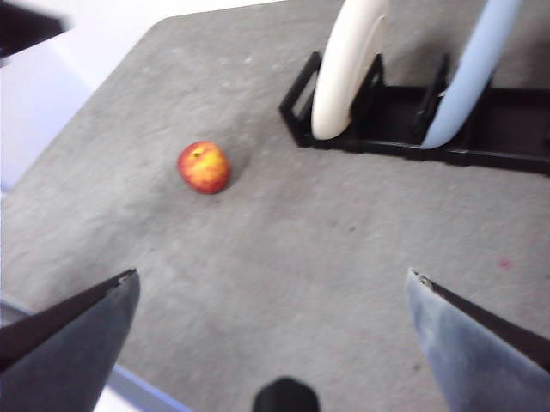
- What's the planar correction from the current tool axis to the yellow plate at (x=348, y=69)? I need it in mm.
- Move 71 mm right and 57 mm up.
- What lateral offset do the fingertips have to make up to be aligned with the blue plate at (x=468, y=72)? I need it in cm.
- That's 15.7 cm right.
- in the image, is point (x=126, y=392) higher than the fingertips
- No.
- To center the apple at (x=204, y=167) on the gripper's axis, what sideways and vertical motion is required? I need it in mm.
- Move the gripper 107 mm left and 75 mm down.
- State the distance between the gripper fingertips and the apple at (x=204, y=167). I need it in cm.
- I'd put it at 42.9 cm.
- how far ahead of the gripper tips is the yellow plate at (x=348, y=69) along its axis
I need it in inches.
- About 12.5 in.
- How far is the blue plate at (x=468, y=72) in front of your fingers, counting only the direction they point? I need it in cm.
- The blue plate at (x=468, y=72): 22.9 cm.
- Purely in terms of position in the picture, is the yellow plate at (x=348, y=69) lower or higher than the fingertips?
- In the picture, the yellow plate at (x=348, y=69) appears higher than the fingertips.
